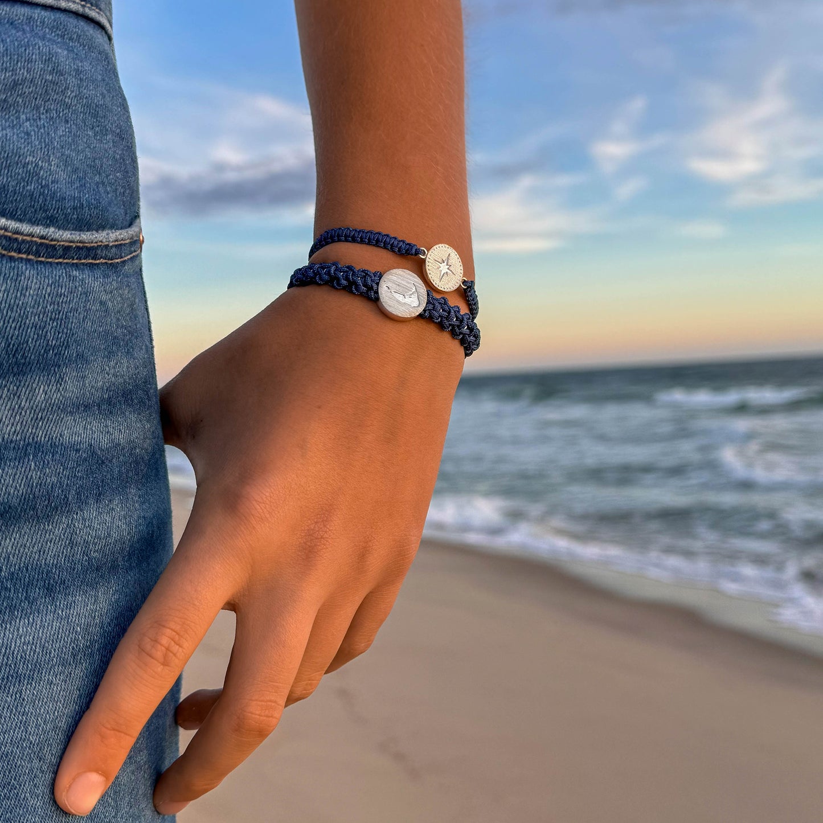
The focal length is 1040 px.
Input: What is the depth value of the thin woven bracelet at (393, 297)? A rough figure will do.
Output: 13 inches.
